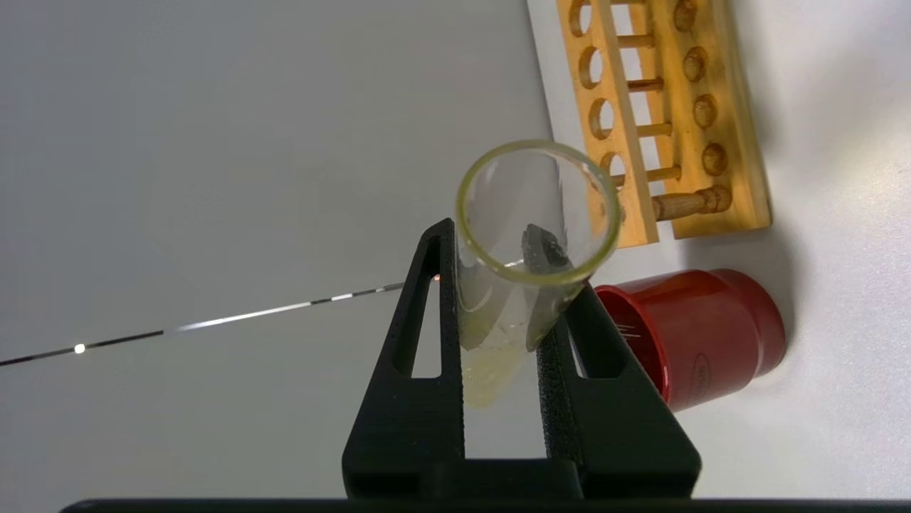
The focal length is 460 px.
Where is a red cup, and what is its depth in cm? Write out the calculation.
Position in the image: (697, 318)
Edge pixels: (669, 273), (740, 388)
Apparent size = sqrt((740 - 669)**2 + (388 - 273)**2) = 135 px
Real size ~ 7.3 cm
Depth = focal length * real size / apparent size = 460 * 7.3 / 135 = 24.9 cm
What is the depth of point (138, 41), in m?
0.390
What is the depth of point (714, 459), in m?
0.337
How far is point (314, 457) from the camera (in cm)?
40.8
